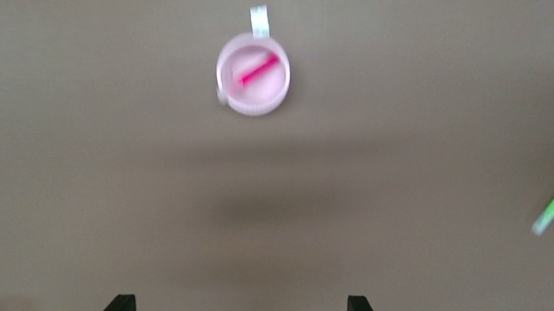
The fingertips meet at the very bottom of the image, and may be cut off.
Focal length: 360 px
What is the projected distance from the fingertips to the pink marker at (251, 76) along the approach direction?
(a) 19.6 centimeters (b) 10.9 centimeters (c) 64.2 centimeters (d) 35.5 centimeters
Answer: d
